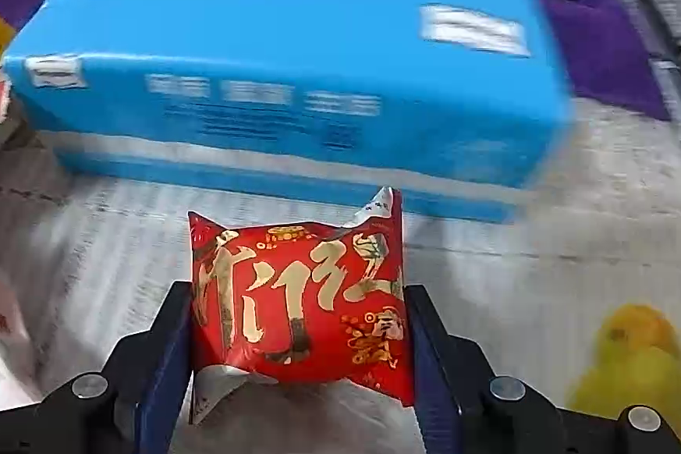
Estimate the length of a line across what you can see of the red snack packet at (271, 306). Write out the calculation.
Physical size ≈ 4.6 cm
Edge pixels: (194, 313), (403, 296)
Size in pixels = √((403 − 194)² + (313 − 296)²) = 210 px
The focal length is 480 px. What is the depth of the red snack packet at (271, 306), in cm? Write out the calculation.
Depth = focal length × physical size / size in pixels = 480 × 4.6 / 210 = 10.5 cm
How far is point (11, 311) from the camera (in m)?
0.116
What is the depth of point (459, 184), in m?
0.129
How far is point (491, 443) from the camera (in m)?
0.065
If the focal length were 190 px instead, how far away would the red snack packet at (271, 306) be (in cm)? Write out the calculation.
Depth = focal length × physical size / size in pixels = 190 × 4.6 / 210 = 4.2 cm
